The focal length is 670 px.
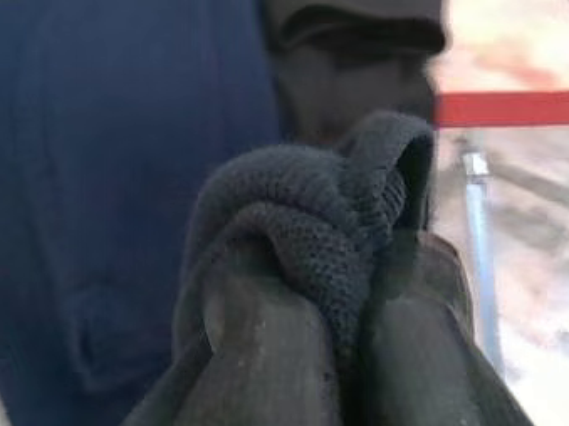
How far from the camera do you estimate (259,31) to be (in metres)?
0.24

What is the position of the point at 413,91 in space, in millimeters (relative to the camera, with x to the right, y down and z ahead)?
(50, -46, 262)

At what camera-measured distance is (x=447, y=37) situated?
0.27 metres

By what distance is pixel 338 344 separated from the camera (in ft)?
0.24

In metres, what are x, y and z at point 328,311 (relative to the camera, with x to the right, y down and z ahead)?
(0.005, 0.011, 0.074)

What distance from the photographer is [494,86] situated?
27.0 cm

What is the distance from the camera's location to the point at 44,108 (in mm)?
240

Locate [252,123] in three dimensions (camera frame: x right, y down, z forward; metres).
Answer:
(-0.011, -0.031, 0.238)

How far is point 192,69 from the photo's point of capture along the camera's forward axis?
0.24 meters

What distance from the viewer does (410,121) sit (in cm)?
9.9

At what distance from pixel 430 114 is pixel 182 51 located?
0.10 meters

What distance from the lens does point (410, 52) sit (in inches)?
10.54

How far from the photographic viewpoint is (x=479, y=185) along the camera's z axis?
94.1 cm
